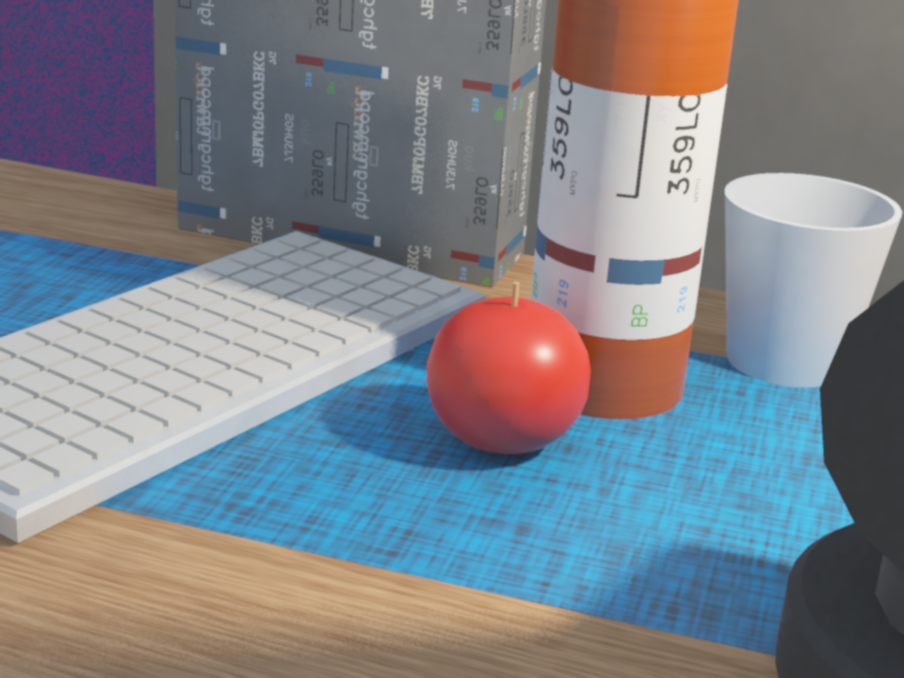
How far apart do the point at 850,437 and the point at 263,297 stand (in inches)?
14.56

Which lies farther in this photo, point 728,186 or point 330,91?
point 330,91

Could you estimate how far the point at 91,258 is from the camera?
0.823 m

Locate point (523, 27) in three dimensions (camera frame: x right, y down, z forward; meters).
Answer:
(0.037, -0.161, 0.779)

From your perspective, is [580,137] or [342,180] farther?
[342,180]

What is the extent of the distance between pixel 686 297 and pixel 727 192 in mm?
77

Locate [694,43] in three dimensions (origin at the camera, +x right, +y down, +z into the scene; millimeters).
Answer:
(99, -121, 618)

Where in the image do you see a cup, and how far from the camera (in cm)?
(799, 270), 69.5 cm

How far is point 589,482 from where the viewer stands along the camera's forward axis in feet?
2.062

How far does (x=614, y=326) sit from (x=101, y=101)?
8.241ft

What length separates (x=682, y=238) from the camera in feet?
2.152

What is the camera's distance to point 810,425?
69.1 cm

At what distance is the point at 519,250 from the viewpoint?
2.823 ft

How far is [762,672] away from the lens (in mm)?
515

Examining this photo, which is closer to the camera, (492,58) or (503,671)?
(503,671)

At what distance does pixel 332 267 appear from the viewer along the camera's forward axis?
78.6cm

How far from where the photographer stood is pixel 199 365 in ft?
2.192

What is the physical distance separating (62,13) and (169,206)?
2.172 meters
